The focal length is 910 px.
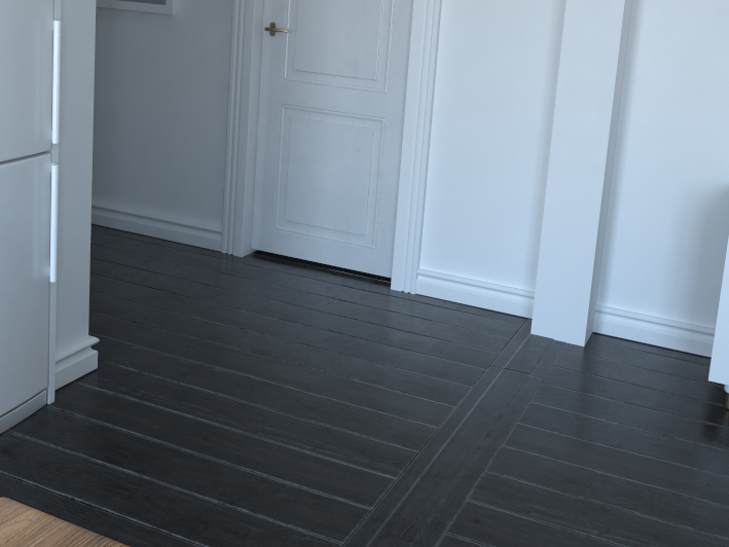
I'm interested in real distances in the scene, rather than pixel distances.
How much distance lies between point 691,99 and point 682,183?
34 cm

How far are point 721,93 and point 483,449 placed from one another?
1.68m

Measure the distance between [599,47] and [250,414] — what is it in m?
1.85

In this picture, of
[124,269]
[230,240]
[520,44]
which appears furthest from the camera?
[230,240]

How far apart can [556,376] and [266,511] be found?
1355 mm

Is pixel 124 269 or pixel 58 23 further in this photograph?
pixel 124 269

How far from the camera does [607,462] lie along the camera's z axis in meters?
2.87

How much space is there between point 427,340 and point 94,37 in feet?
5.63

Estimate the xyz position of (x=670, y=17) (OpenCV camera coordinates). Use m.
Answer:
(1.21, -0.99, 3.42)

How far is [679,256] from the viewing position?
12.0 feet

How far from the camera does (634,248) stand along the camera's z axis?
373 centimetres

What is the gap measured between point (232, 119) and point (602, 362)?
2048 millimetres

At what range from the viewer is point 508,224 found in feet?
12.9

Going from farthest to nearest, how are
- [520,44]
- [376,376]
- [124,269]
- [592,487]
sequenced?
[124,269] > [520,44] > [376,376] > [592,487]

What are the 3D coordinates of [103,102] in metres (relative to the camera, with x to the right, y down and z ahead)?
(-1.36, -0.89, 4.68)

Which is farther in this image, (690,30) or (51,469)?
(690,30)

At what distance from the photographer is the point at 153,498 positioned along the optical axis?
2541 millimetres

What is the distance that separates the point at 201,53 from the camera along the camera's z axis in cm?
436

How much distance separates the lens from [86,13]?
2.82m

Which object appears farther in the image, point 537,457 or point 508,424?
point 508,424

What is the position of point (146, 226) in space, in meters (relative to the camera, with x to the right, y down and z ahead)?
(-1.12, -0.25, 4.73)

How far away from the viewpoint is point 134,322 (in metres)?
3.67

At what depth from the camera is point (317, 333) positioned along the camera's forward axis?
3670 mm
